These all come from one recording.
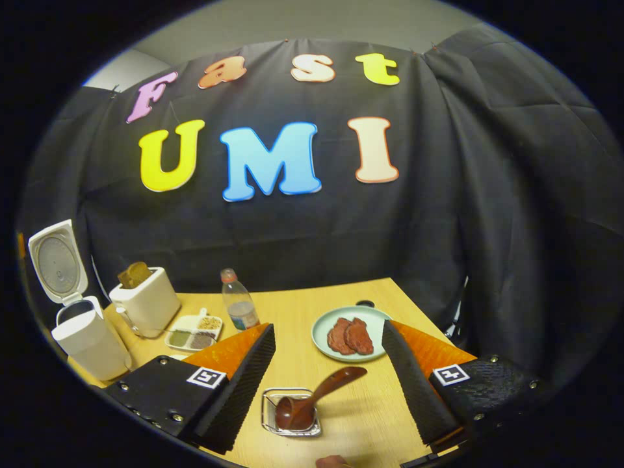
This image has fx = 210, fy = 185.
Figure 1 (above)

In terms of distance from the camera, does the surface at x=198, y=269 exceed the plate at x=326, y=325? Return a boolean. True
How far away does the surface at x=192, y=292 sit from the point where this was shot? Approx. 76.4 cm.
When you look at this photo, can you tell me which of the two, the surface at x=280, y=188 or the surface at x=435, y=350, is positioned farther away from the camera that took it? The surface at x=280, y=188.
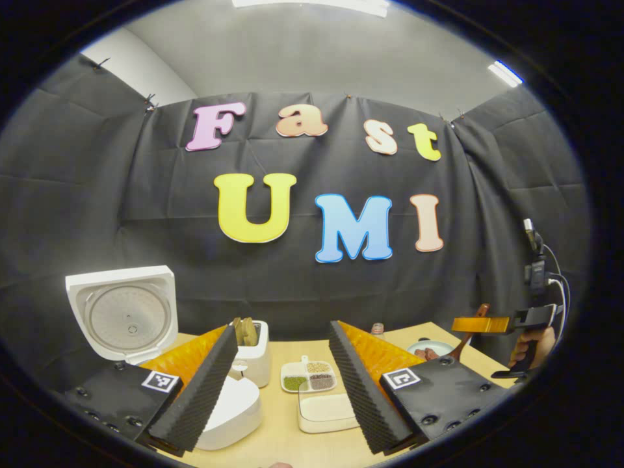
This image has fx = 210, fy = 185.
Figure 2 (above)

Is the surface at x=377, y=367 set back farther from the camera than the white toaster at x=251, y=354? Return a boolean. False
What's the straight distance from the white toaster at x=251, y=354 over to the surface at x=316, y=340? Approx. 49.5 cm.
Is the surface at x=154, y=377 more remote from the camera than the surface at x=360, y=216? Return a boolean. False
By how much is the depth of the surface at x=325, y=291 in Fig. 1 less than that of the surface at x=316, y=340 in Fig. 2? 18.2 cm.
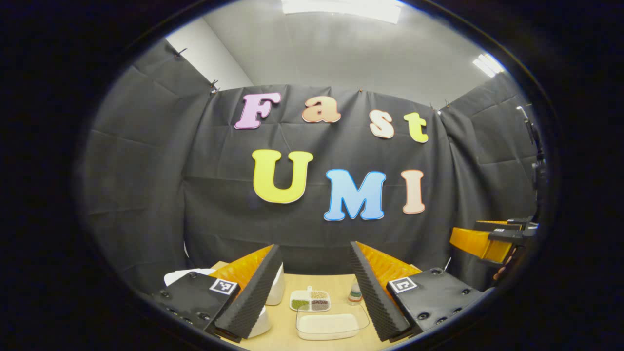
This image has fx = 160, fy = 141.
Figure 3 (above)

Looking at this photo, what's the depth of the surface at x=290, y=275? Approx. 73.0 cm.
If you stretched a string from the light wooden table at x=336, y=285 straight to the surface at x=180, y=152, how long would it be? Approx. 131.7 cm.
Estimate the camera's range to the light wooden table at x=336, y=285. Approx. 61.9 cm.
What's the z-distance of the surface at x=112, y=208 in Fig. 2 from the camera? Approx. 62.7 cm.
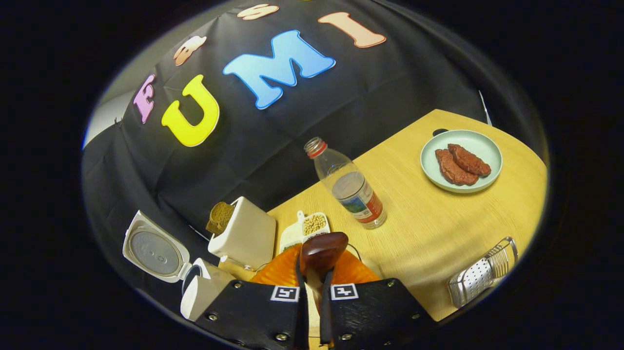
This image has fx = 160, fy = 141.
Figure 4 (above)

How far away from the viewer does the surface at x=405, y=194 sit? Approx. 30.6 cm.
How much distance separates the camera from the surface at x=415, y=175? Approx. 32.0 cm.
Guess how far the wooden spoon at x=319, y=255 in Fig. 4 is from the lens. Approx. 8.2 cm.
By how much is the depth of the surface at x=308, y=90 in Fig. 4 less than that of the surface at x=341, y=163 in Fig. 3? 41.1 cm.
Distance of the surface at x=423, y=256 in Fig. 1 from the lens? Approx. 75.0 cm.
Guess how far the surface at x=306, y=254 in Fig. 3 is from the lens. Approx. 81.3 cm.
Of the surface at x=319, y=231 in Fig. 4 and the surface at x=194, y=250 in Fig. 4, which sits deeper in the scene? The surface at x=194, y=250 in Fig. 4.
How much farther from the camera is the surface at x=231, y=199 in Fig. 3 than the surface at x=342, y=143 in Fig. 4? 25.2 cm.
